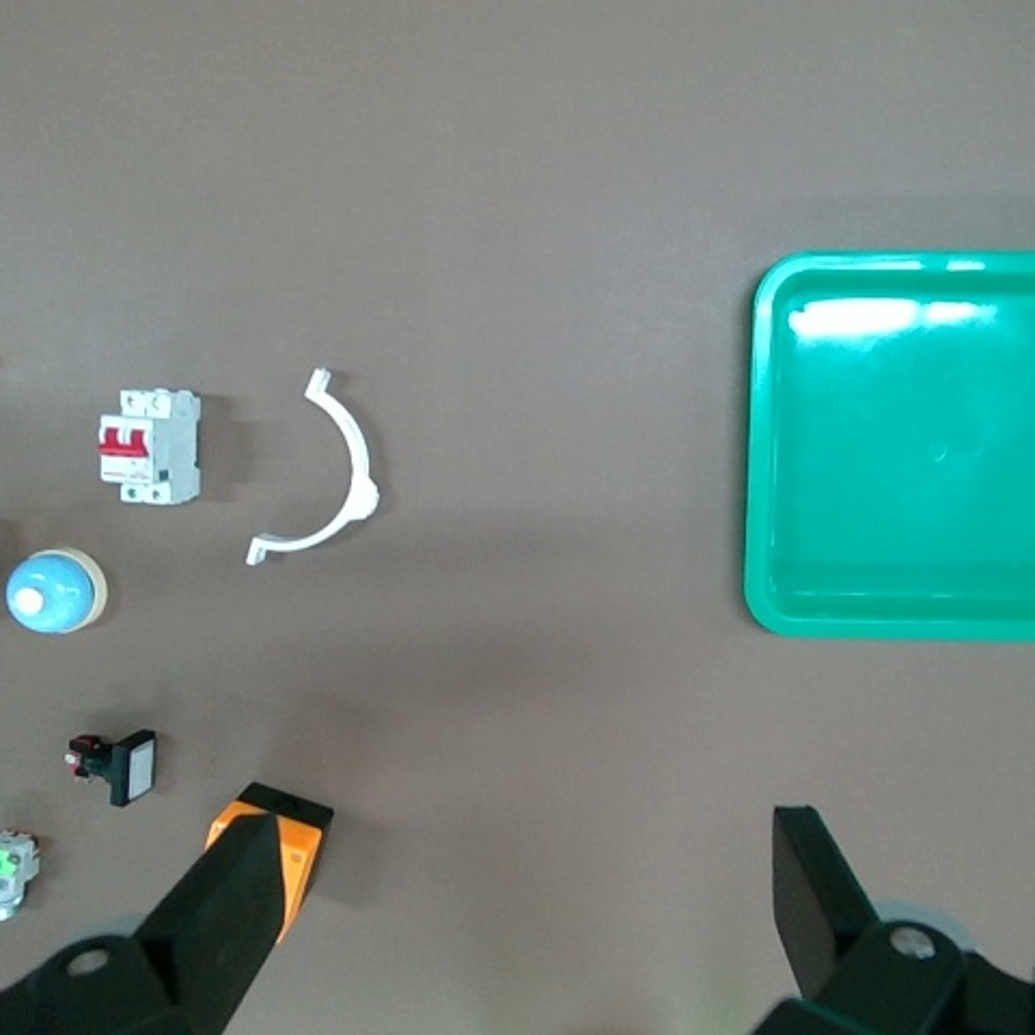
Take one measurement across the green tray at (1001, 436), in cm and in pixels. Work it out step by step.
Actual span: about 26.3 cm
Edges: (1000, 639), (1006, 253)
Span in the image = sqrt((1006 - 1000)^2 + (639 - 253)^2) = 386 px
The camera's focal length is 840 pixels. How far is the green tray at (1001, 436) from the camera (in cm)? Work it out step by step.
Depth = focal length * actual span / span in the image = 840 * 26.3 / 386 = 57.2 cm
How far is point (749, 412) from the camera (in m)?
0.573
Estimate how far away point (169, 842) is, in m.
0.671
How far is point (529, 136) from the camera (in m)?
0.576
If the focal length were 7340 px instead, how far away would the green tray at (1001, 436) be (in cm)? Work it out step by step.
Depth = focal length * actual span / span in the image = 7340 * 26.3 / 386 = 500.1 cm
